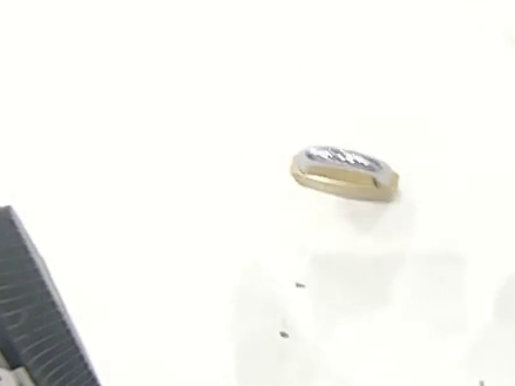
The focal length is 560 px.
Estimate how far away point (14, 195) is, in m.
0.266
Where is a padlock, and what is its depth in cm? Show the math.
Position in the image: (344, 174)
Opposite edges: (290, 162), (397, 184)
Apparent size = sqrt((397 - 290)^2 + (184 - 162)^2) = 109 px
True size: about 4.5 cm
Depth = focal length * true size / apparent size = 560 * 4.5 / 109 = 23.1 cm
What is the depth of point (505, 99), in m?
0.260
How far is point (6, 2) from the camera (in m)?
0.273
